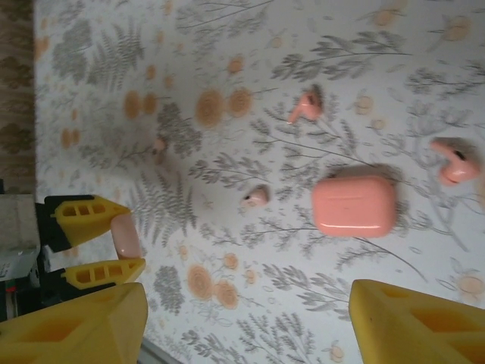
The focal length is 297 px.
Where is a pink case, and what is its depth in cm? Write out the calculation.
Position in the image: (354, 205)
Edge pixels: (313, 209), (394, 205)
Size in pixels = √((394 - 313)² + (209 - 205)²) = 81 px
Actual size ≈ 5.7 cm
Distance = focal length × actual size / size in pixels = 297 × 5.7 / 81 = 20.9 cm
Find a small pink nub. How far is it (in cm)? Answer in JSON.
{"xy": [257, 197], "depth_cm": 27.3}
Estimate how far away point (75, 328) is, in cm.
6.6
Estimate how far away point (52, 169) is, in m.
0.58
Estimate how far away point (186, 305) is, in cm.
35.4
